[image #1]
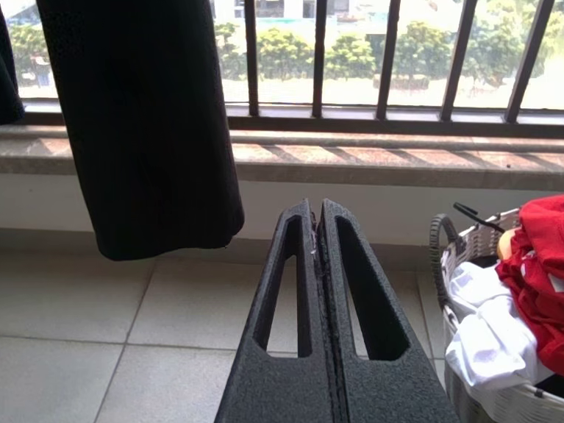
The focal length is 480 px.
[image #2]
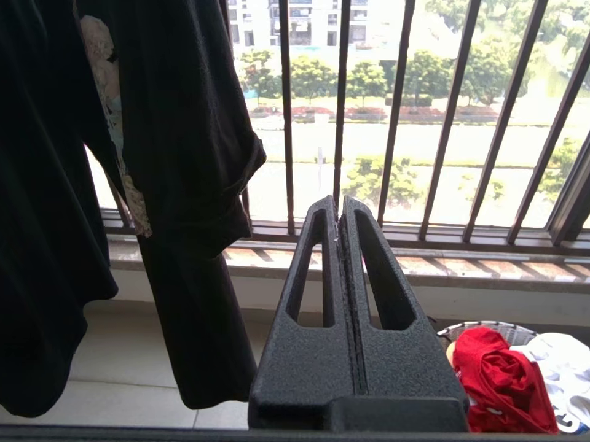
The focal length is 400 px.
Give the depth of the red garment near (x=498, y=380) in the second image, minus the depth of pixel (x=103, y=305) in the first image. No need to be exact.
-11 in
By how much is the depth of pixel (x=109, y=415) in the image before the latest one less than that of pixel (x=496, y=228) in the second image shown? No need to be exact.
14 in
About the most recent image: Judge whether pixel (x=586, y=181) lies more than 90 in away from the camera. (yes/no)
No
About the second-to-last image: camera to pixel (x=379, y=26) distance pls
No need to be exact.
Approximately 36 in
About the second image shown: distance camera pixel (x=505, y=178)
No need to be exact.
Approximately 42 in
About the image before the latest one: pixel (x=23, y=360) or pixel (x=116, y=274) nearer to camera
Pixel (x=23, y=360)
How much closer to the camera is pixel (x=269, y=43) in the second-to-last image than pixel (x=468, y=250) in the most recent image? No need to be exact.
8 in
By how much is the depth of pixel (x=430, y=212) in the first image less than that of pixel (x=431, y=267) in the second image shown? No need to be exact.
6 in
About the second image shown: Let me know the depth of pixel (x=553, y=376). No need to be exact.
Approximately 31 in
